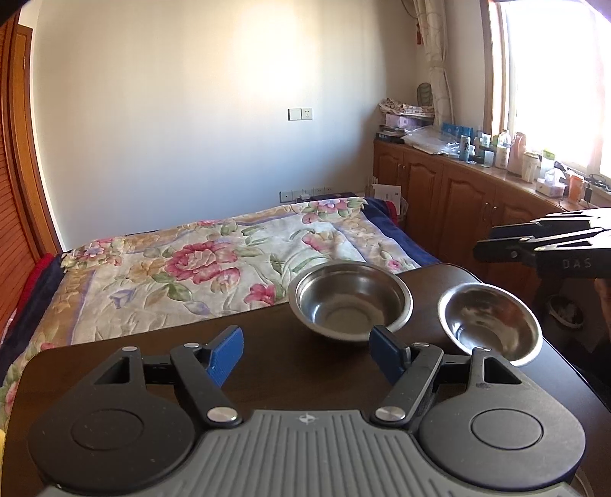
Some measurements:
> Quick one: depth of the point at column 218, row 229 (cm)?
117 centimeters
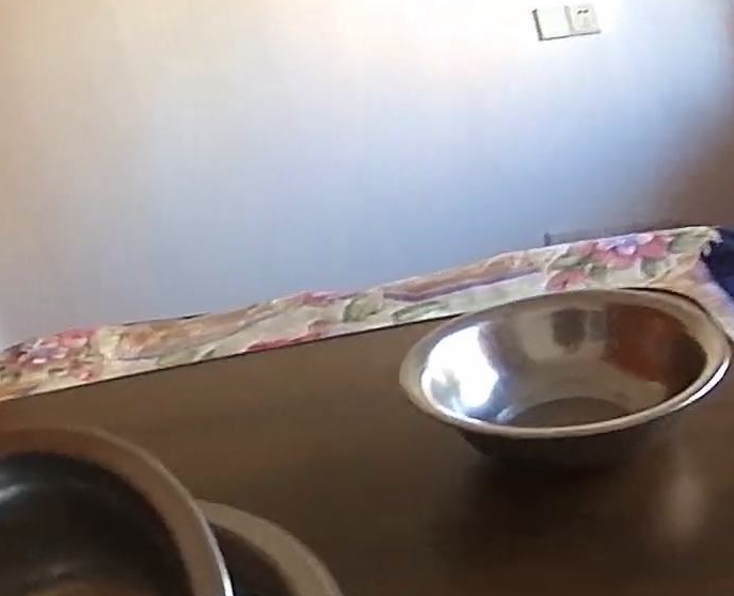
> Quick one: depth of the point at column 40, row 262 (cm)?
230 centimeters
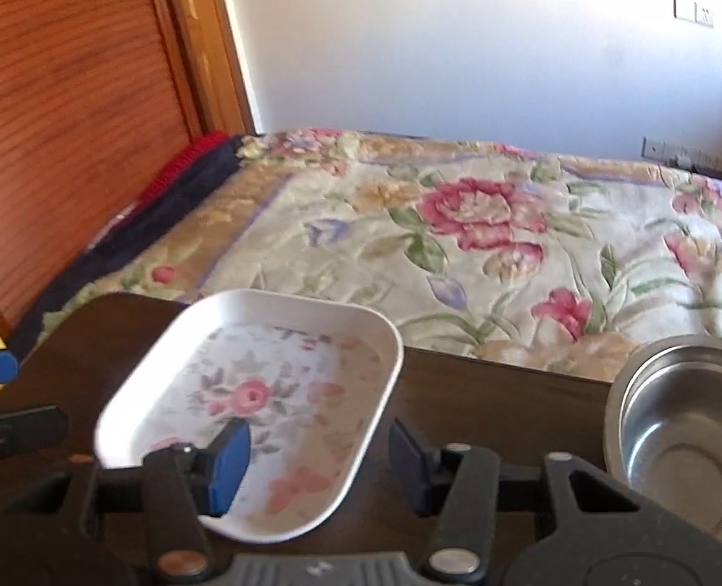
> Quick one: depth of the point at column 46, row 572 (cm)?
4 centimeters
